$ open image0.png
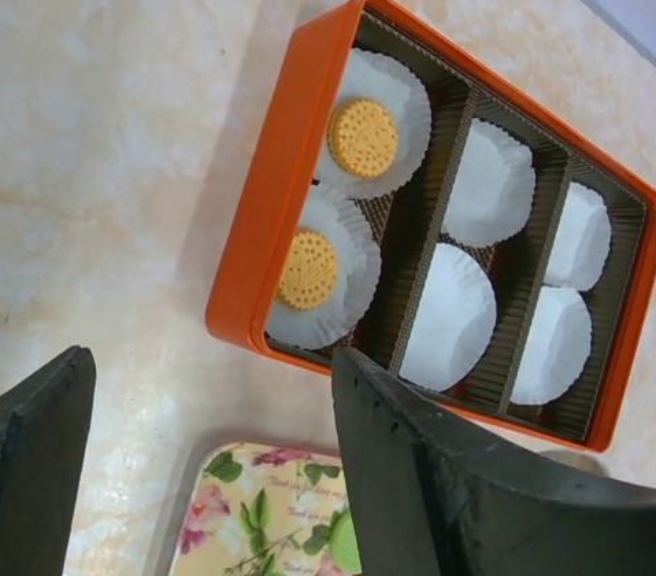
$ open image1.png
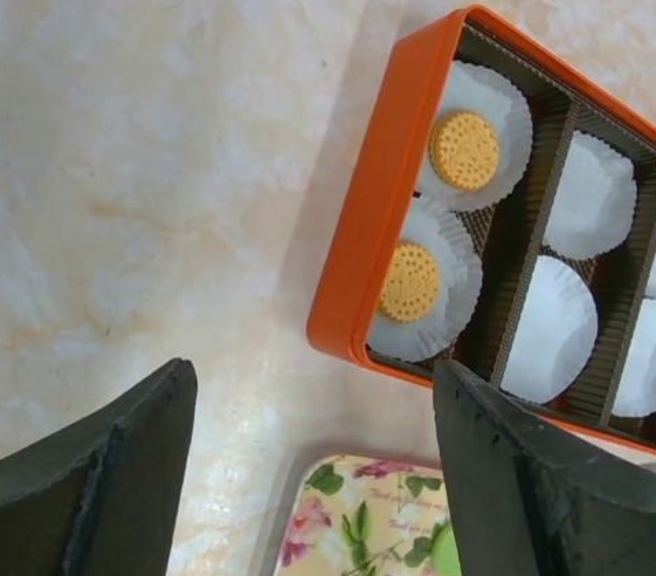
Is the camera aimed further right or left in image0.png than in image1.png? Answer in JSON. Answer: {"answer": "right"}
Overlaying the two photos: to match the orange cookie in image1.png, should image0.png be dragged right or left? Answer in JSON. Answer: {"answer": "right"}
